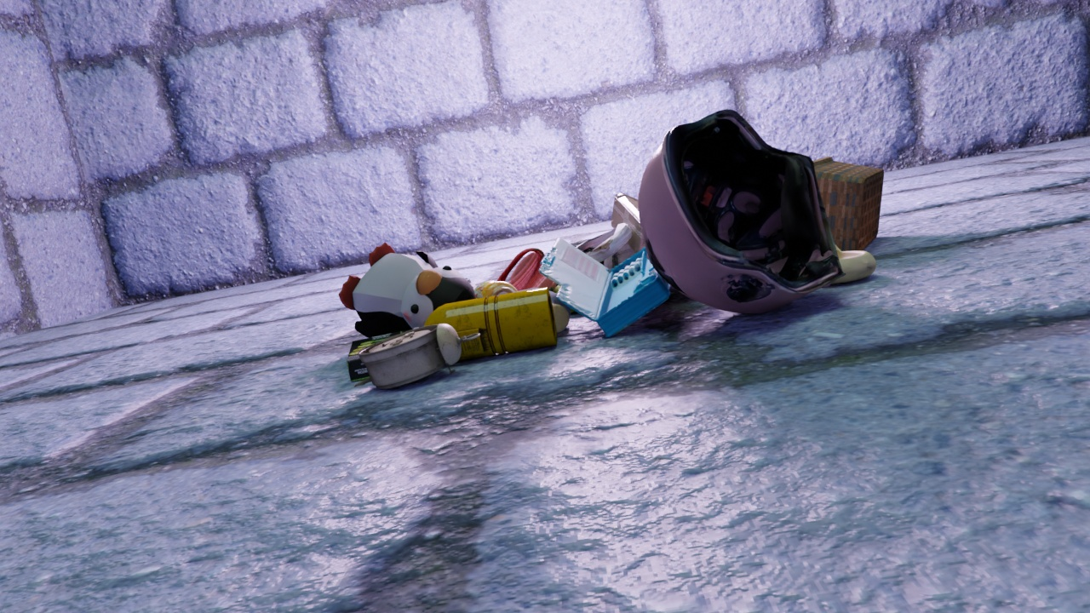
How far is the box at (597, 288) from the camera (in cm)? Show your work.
Opposite edges: (559, 239), (621, 330)
Real size ≈ 14.0 cm
Apparent size = √((621 − 559)² + (330 − 239)²) = 110 px
Focal length ≈ 780 px
Distance = focal length × real size ÷ apparent size = 780 × 14.0 ÷ 110 = 99.3 cm
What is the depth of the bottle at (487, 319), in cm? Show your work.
Opposite edges: (427, 325), (553, 305)
Real size ≈ 14.9 cm
Apparent size = √((553 − 427)² + (325 − 305)²) = 128 px
Distance = focal length × real size ÷ apparent size = 780 × 14.9 ÷ 128 = 90.8 cm
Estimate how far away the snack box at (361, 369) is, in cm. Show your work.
Opposite edges: (351, 381), (403, 331)
Real size ≈ 9.2 cm
Apparent size = √((403 − 351)² + (381 − 331)²) = 72 px
Distance = focal length × real size ÷ apparent size = 780 × 9.2 ÷ 72 = 99.7 cm
